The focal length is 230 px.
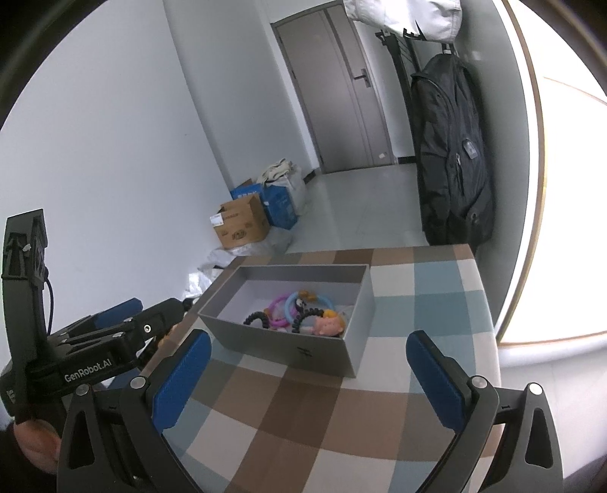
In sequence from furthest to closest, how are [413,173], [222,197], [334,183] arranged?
[334,183], [413,173], [222,197]

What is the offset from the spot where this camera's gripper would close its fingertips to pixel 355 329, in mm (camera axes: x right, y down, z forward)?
(38, 20, 63)

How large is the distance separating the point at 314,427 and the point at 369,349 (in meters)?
0.096

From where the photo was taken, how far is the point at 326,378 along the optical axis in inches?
8.20

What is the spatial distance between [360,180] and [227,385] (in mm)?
2118

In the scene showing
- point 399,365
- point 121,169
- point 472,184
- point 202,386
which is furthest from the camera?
point 121,169

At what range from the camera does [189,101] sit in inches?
39.71

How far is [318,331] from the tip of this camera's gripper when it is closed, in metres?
0.118

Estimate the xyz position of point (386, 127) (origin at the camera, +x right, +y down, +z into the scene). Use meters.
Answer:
(0.777, -1.382, 1.990)

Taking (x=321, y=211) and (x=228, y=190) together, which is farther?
(x=321, y=211)

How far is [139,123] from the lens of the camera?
76.6 cm

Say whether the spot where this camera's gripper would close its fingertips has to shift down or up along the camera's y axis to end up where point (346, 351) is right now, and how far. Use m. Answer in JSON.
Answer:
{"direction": "down", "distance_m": 0.033}

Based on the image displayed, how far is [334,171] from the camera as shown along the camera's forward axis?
2526 mm

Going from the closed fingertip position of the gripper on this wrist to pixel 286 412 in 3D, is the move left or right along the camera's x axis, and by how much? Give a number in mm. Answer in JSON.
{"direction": "left", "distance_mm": 23}

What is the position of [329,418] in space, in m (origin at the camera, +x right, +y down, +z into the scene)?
(0.017, 0.135, 0.172)

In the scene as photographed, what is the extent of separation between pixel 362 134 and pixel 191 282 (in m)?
2.128

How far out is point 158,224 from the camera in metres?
0.960

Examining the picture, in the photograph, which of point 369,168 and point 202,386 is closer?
point 202,386

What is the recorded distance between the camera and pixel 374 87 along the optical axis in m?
1.768

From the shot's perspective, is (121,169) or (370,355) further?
(121,169)

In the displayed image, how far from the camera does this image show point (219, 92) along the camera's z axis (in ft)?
4.027

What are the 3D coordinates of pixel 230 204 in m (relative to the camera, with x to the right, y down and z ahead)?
(-0.456, -0.338, 1.267)

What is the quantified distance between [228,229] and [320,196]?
1.009 m

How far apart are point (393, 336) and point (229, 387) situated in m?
0.187

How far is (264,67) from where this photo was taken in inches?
64.29

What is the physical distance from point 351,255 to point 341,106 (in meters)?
2.315

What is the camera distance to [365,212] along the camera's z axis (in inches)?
58.31
